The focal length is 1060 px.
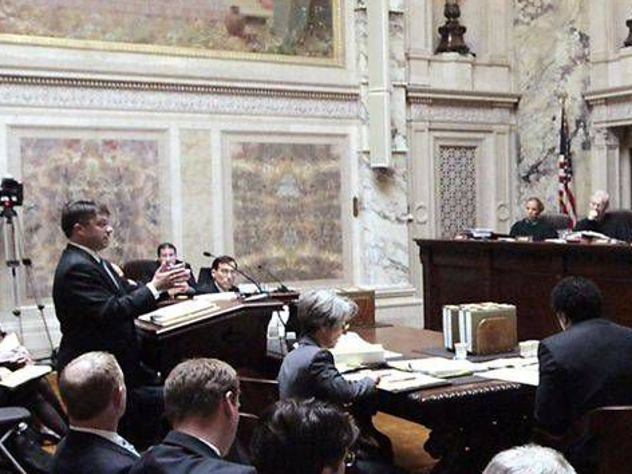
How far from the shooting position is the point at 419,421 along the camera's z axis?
15.8ft

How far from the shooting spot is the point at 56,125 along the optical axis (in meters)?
11.5

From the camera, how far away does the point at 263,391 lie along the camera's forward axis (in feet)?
15.7

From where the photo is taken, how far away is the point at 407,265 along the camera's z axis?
43.3ft

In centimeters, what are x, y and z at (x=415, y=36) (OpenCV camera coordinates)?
(127, -250, 1351)

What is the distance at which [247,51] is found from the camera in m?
12.4

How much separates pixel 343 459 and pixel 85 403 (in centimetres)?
120

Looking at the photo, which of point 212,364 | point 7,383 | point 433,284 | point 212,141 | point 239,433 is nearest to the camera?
point 212,364

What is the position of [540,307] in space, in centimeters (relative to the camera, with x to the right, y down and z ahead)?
(190, 59, 889)

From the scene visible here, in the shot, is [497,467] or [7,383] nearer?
[497,467]

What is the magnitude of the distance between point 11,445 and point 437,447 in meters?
2.93

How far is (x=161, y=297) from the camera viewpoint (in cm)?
809

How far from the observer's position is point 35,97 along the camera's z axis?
11426mm

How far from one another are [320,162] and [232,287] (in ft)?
14.6

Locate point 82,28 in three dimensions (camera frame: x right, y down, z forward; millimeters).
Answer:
(-2306, -2099, 11667)

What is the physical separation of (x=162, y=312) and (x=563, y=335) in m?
2.13

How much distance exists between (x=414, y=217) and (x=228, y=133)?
8.59 ft

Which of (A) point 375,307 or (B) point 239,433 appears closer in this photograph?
(B) point 239,433

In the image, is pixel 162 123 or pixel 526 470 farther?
pixel 162 123

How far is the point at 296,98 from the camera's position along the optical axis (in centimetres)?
1279

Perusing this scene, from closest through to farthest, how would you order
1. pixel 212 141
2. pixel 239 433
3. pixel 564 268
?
pixel 239 433 → pixel 564 268 → pixel 212 141

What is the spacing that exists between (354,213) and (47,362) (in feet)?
13.1

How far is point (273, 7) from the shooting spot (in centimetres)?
1259
